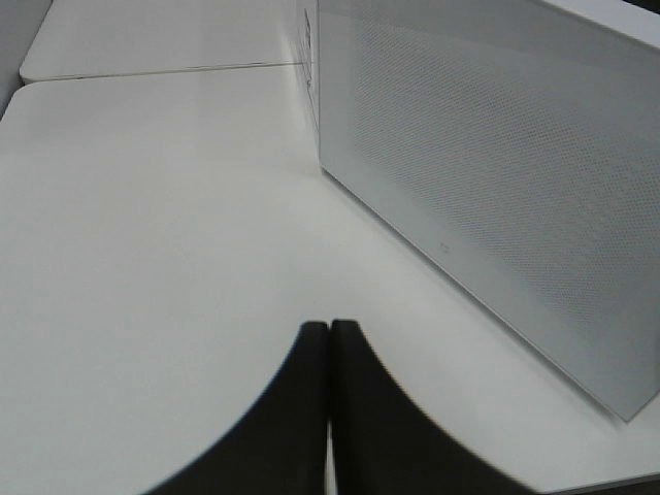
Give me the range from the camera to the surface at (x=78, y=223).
Roughly 48.8 cm from the viewpoint.

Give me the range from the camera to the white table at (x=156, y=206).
Roughly 50.3 cm from the viewpoint.

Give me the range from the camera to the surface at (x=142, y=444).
Roughly 35.1 cm from the viewpoint.

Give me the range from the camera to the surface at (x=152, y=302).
Roughly 42.9 cm from the viewpoint.

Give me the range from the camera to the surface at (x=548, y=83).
Roughly 27.5 cm from the viewpoint.

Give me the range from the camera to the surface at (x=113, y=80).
Roughly 64.9 cm from the viewpoint.

